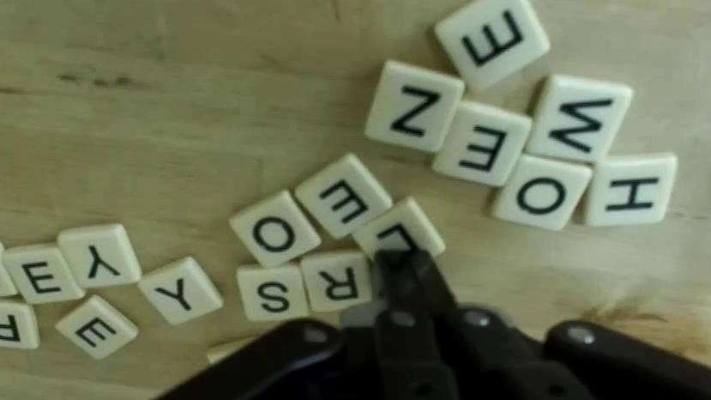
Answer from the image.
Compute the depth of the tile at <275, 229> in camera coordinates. 16.7 centimeters
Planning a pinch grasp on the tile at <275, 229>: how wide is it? 1.9 centimeters
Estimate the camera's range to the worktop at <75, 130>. 15.9 centimeters
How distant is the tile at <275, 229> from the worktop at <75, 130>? 5.7 centimeters
